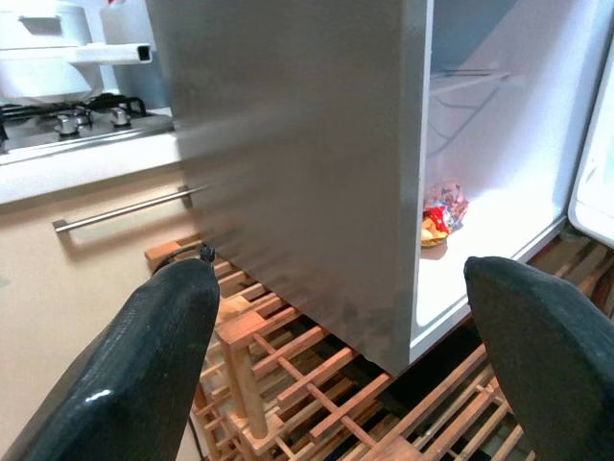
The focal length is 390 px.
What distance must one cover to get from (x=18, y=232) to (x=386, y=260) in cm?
47.7

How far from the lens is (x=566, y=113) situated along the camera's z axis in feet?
1.639

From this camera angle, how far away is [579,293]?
73 millimetres

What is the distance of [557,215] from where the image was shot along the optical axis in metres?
0.545

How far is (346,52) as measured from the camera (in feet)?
0.839

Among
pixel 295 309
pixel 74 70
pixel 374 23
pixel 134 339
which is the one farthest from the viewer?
pixel 74 70

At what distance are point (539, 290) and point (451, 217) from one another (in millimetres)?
449

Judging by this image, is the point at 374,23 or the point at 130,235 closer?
the point at 374,23

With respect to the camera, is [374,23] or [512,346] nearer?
[512,346]

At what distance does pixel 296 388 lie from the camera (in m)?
0.351

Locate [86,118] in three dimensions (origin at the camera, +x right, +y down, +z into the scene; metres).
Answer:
(-0.375, -0.191, 0.660)

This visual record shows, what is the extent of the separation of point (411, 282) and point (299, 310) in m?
0.172

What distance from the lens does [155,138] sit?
22.86 inches

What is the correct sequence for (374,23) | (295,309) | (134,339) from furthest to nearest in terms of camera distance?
(295,309) → (374,23) → (134,339)

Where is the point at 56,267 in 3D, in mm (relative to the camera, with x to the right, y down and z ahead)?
(-349, 49, 540)

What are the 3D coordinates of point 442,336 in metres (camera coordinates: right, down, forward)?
(0.136, 0.107, 0.401)

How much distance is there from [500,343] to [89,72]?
37.19 inches

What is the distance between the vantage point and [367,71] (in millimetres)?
249

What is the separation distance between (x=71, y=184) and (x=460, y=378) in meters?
0.519

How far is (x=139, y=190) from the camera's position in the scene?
0.577m

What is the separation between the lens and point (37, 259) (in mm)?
525

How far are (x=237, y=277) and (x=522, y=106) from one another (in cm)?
45.2

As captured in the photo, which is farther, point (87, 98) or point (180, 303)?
point (87, 98)
